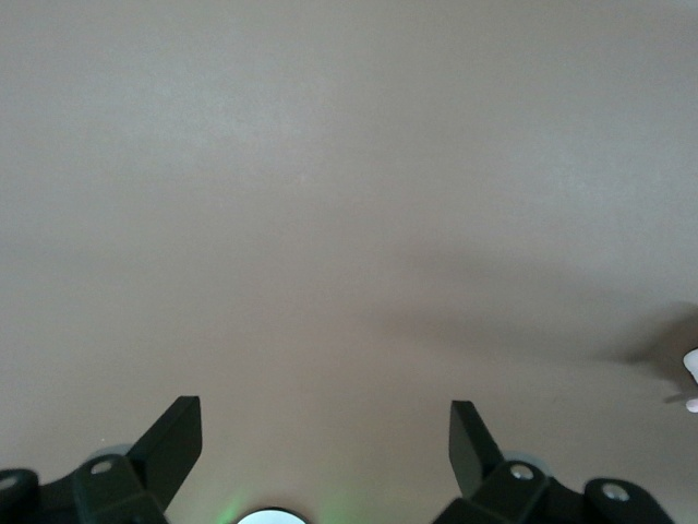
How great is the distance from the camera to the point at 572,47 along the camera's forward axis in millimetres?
514

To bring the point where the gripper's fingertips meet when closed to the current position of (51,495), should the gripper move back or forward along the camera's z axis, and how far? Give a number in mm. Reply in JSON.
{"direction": "back", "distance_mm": 60}

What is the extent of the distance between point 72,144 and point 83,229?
0.11 metres

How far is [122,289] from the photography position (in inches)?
23.28

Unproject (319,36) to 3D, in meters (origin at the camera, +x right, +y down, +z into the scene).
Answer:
(-0.041, -0.284, 0.518)

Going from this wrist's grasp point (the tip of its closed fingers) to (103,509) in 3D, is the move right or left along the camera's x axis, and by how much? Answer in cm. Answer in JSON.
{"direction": "left", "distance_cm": 4.3}

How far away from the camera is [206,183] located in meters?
0.56

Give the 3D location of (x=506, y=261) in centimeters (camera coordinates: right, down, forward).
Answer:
(20.8, -0.7, 56.9)

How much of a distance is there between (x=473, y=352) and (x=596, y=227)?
0.23 metres

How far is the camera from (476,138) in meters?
0.54

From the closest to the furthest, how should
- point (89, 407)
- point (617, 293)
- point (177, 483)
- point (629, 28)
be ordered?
point (177, 483) → point (629, 28) → point (617, 293) → point (89, 407)

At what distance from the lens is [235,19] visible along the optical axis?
51.7cm

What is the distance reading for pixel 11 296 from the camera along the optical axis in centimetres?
59.7

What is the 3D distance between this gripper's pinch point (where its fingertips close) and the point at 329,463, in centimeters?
52.9

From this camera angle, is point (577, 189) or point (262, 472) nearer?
point (577, 189)

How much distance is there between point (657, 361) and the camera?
59.2 centimetres

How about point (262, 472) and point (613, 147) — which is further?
point (262, 472)

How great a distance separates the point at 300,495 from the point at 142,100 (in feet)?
1.99

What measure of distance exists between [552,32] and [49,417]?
2.886ft

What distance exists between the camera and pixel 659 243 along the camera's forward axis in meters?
0.56

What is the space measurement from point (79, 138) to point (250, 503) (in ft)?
1.92

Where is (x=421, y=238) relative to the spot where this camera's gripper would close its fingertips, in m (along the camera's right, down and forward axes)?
(0.103, -0.100, 0.402)

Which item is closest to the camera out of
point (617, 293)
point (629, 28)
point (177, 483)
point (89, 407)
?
point (177, 483)

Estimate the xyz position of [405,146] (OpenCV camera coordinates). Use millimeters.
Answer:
(68, -154, 543)

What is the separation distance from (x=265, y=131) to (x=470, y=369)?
430mm

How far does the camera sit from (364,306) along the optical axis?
587 millimetres

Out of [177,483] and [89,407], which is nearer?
[177,483]
